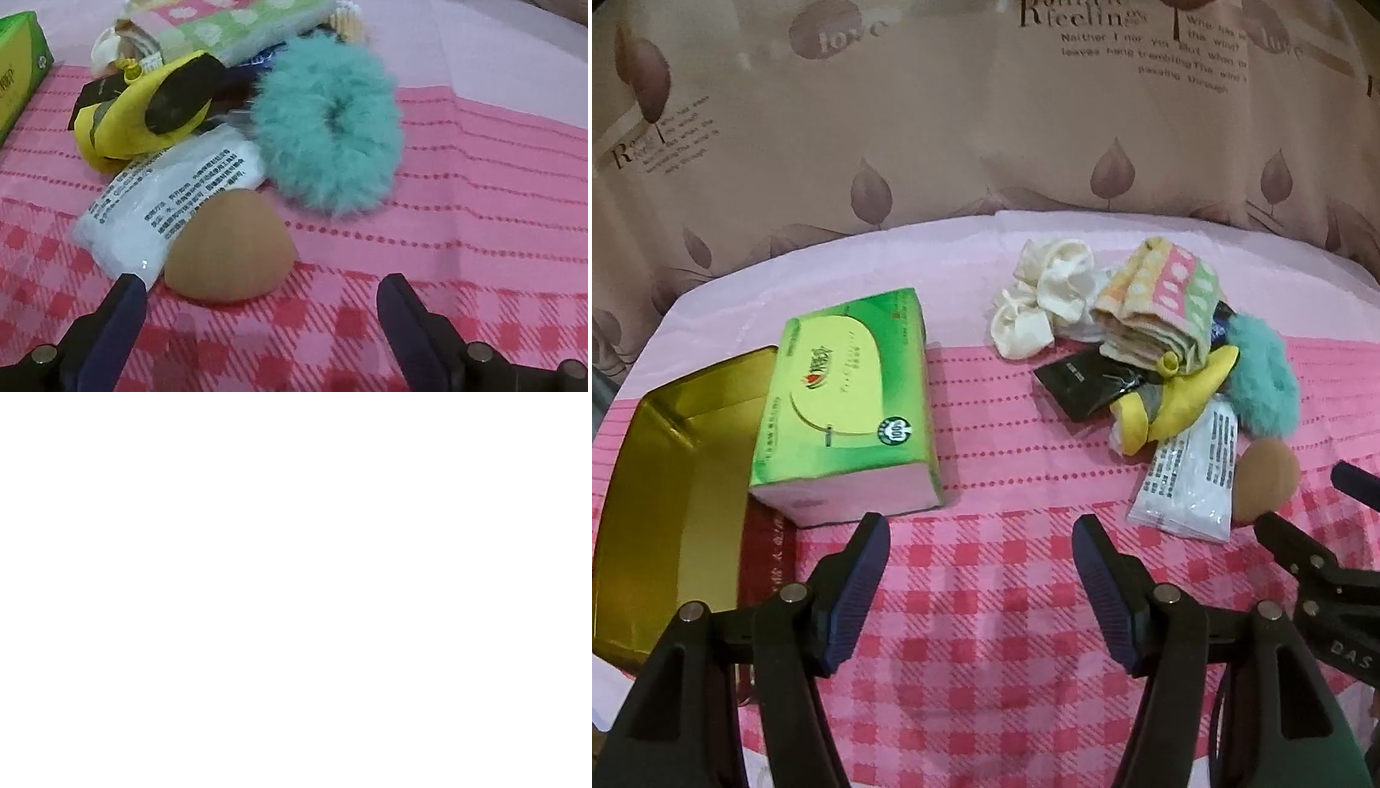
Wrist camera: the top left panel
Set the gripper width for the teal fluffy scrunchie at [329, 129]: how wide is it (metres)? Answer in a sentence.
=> The teal fluffy scrunchie at [329, 129] measures 0.074 metres across.
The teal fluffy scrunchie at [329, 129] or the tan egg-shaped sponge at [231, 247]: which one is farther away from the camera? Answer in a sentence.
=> Comparing the tan egg-shaped sponge at [231, 247] and the teal fluffy scrunchie at [329, 129], the more distant object is the teal fluffy scrunchie.
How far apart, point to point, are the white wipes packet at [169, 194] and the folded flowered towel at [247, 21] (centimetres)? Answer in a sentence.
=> distance from the white wipes packet at [169, 194] to the folded flowered towel at [247, 21] is roughly 9.6 centimetres
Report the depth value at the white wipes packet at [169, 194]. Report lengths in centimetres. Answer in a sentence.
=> In camera coordinates, the white wipes packet at [169, 194] has a depth of 16.1 centimetres.
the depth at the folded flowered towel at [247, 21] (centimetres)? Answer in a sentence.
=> From where the picture was taken, the folded flowered towel at [247, 21] is about 17.8 centimetres away.
